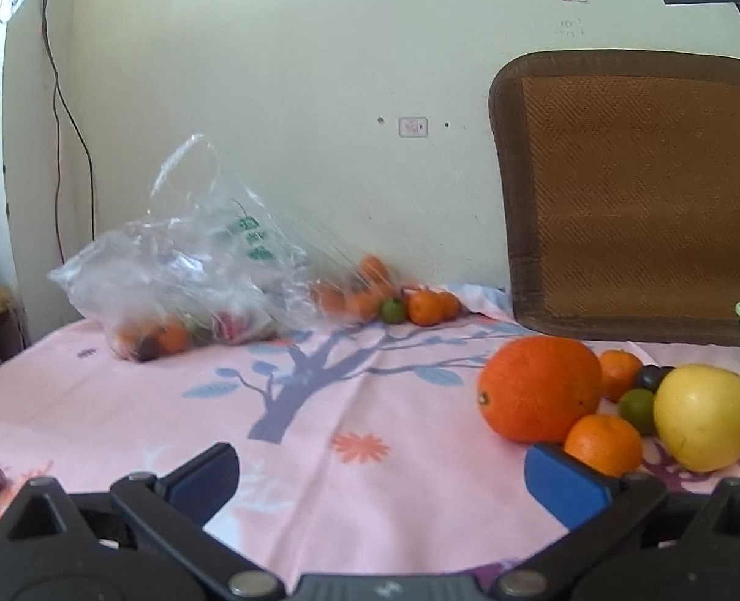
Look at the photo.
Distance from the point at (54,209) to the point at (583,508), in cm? approx. 79.6 centimetres
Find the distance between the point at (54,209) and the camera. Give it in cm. approx. 61.0 centimetres
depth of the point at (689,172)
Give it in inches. approx. 16.2 inches
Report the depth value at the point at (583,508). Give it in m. approx. 0.094 metres
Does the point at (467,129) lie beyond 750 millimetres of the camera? no
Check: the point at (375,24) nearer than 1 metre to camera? yes
